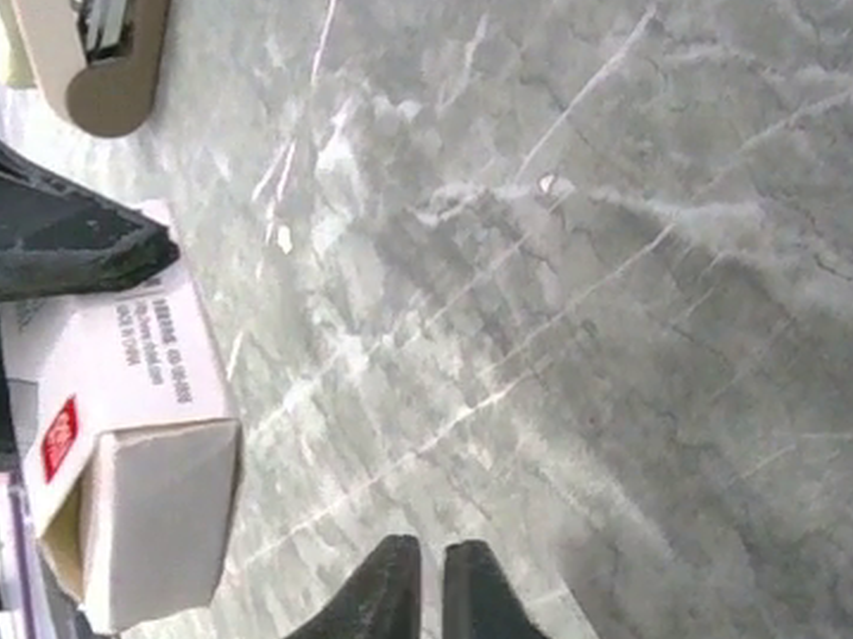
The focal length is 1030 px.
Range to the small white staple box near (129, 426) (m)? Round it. I'd say 0.11 meters.
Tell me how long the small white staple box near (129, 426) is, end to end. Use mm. close to 42 millimeters
